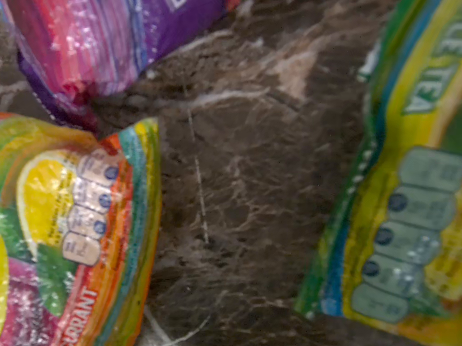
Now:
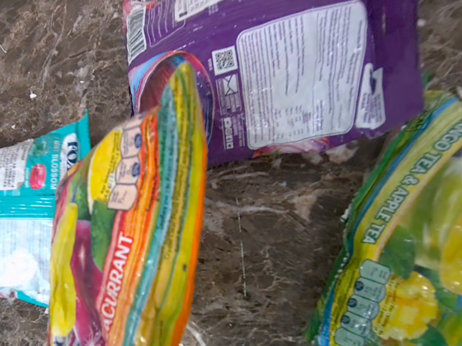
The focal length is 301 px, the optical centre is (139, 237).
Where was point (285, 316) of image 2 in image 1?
[271, 267]
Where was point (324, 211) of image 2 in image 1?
[331, 76]
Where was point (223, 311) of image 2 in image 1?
[177, 269]
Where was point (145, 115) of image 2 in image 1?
moved
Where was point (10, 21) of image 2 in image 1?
out of view
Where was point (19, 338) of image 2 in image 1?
out of view
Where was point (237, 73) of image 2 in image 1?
out of view
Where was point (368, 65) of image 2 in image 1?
out of view
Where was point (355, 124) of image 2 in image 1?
out of view
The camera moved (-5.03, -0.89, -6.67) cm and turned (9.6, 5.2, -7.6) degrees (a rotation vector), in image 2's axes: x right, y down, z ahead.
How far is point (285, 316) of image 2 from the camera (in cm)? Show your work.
In image 1: (271, 267)
Lens distortion: small, but non-square pixels can throw off triangulation
Depth ≈ 17.2 cm
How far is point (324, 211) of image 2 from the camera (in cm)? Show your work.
In image 1: (331, 76)
Lens distortion: small, but non-square pixels can throw off triangulation
Depth ≈ 17.5 cm
